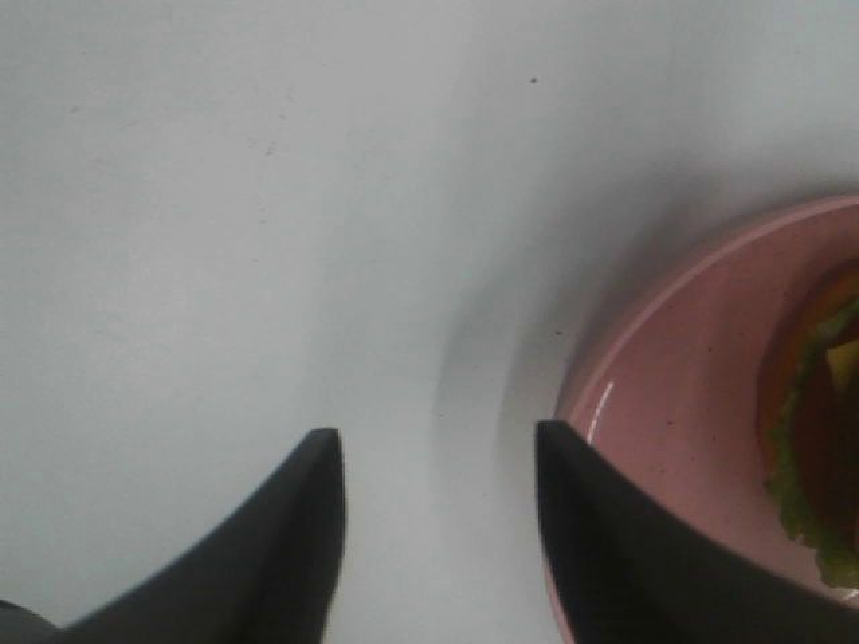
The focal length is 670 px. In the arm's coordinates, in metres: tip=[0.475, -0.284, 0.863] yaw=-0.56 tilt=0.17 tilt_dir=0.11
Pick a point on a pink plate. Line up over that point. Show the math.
Pink plate: pixel (644, 315)
Going straight down, the gripper lands at: (380, 306)
Gap right in the image ≈ 0.087 m
Gap up in the image ≈ -0.001 m
Image right, in the arm's axes = (cos(yaw), sin(yaw)) = (cos(-0.56), sin(-0.56)) = (0.847, -0.531)
Image up, in the arm's axes = (-sin(yaw), cos(yaw)) = (0.531, 0.847)
Move = gap right · image right + gap up · image up = 0.087 · (0.847, -0.531) + (-0.001) · (0.531, 0.847) = (0.073, -0.047) m
Goal = tip + move = (0.475, -0.284) + (0.073, -0.047) = (0.548, -0.331) m
Length of the move = √(0.073² + (-0.047)²) = 0.087 m
Lined up before the move (within 0.02 m)? 0.087 ≥ 0.02, so no
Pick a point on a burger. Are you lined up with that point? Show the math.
Burger: pixel (812, 389)
Going straight down, the gripper lands at: (380, 306)
Gap right in the image ≈ 0.136 m
Gap up in the image ≈ -0.021 m
Image right, in the arm's axes = (cos(yaw), sin(yaw)) = (cos(-0.56), sin(-0.56)) = (0.847, -0.531)
Image up, in the arm's axes = (-sin(yaw), cos(yaw)) = (0.531, 0.847)
Move = gap right · image right + gap up · image up = 0.136 · (0.847, -0.531) + (-0.021) · (0.531, 0.847) = (0.104, -0.090) m
Goal = tip + move = (0.475, -0.284) + (0.104, -0.090) = (0.579, -0.374) m
Length of the move = √(0.104² + (-0.090)²) = 0.138 m
Lined up (within 0.02 m)? 0.138 ≥ 0.02, so no
